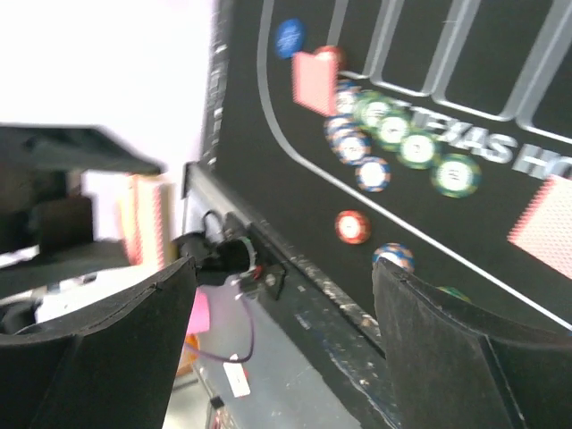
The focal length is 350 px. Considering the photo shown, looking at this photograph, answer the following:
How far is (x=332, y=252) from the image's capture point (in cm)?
47.2

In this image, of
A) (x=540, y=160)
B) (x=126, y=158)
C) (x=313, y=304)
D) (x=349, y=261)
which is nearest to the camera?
(x=126, y=158)

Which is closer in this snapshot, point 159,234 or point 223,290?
point 159,234

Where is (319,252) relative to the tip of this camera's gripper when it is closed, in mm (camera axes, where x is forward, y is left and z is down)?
(344, -48, 28)

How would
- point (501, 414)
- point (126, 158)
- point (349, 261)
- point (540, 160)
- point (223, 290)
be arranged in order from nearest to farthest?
point (501, 414), point (126, 158), point (540, 160), point (349, 261), point (223, 290)

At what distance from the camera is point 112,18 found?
0.592 m

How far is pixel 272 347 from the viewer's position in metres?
0.632

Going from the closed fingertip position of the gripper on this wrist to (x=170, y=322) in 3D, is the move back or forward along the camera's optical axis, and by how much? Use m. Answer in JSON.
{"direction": "back", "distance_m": 0.033}

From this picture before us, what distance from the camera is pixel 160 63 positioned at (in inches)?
26.47

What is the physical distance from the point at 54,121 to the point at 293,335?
22.32 inches

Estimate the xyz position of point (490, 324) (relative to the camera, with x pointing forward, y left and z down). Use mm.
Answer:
(77, -45, 24)

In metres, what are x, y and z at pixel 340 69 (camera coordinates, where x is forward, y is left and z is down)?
(0.415, -0.064, -0.177)

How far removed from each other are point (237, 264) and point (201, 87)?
38.1 centimetres

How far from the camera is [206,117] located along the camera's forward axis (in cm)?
71.8

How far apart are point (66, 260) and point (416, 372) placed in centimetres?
24.9

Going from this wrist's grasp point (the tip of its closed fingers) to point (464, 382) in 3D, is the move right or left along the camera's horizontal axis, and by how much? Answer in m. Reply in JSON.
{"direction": "right", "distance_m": 0.038}

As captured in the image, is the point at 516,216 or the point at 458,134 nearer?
the point at 516,216

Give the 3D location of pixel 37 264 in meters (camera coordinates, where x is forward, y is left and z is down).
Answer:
(0.245, 0.176, 0.032)

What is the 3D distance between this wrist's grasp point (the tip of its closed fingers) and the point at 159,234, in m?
0.108

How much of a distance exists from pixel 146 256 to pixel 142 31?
1.830ft

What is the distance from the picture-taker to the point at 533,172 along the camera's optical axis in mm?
273

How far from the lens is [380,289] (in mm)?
135

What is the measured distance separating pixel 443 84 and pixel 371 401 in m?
0.385

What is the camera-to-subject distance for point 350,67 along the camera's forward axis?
0.404 meters

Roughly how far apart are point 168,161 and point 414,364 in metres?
0.776

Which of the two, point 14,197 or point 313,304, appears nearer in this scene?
point 14,197

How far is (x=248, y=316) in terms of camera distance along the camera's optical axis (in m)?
0.692
